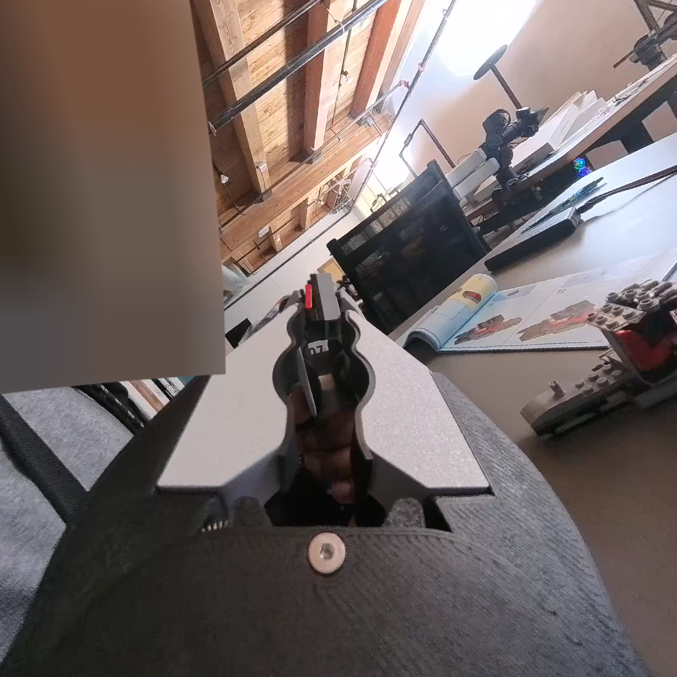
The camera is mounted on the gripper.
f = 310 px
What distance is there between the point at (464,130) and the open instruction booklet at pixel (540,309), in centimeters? 556.6
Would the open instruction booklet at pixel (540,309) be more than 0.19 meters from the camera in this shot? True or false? True.
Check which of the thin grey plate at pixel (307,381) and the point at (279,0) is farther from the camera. point at (279,0)
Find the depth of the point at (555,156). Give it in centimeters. 116.9
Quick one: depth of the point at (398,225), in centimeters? 101.4
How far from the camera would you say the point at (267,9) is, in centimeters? 299.1
